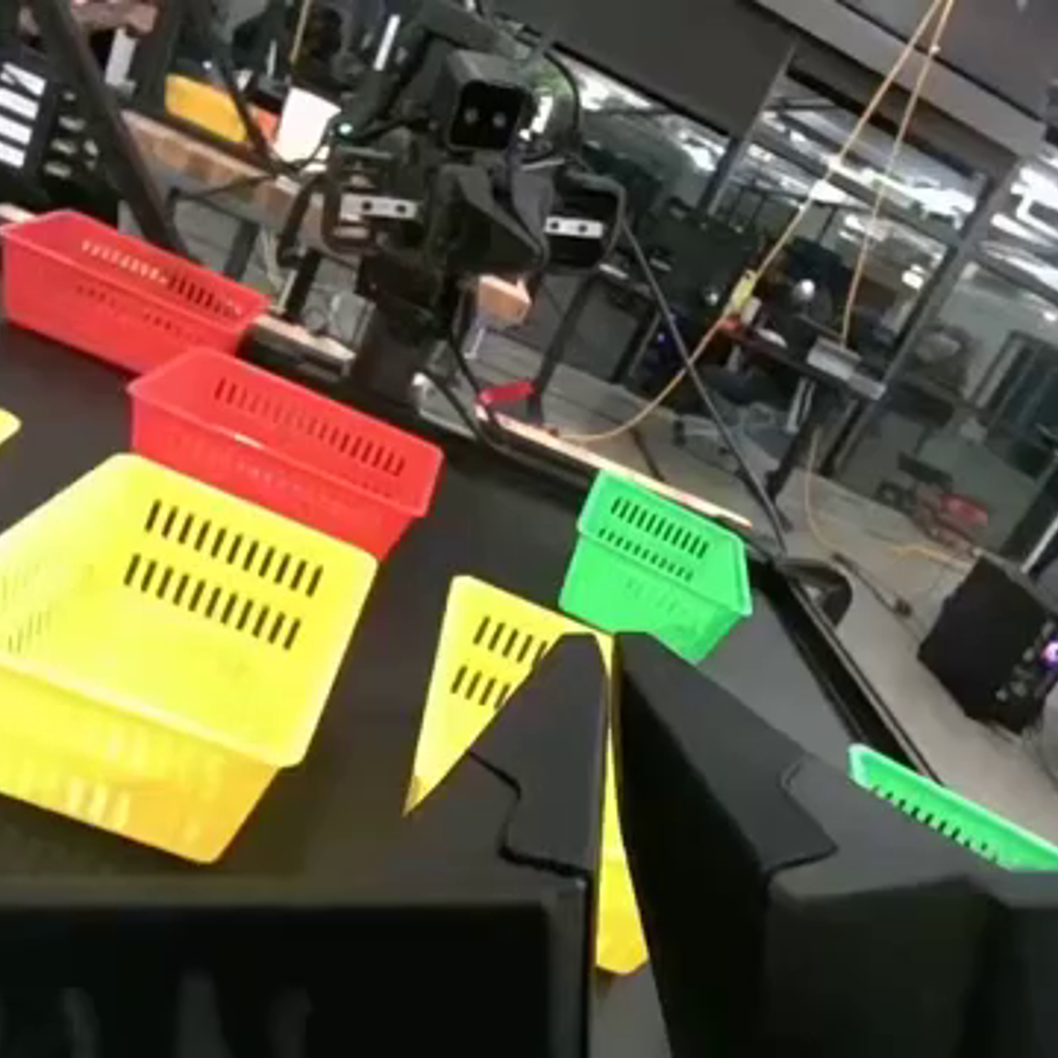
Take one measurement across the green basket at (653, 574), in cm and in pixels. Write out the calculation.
Real size ≈ 10.4 cm
Edge pixels: (581, 539), (745, 617)
Size in pixels = √((745 − 581)² + (617 − 539)²) = 182 px
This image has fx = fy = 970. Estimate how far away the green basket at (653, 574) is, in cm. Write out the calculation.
Distance = focal length × real size / size in pixels = 970 × 10.4 / 182 = 55.4 cm
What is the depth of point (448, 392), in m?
0.765
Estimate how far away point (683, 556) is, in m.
0.679
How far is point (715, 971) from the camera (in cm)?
7.2
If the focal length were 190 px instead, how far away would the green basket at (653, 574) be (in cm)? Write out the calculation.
Distance = focal length × real size / size in pixels = 190 × 10.4 / 182 = 10.9 cm
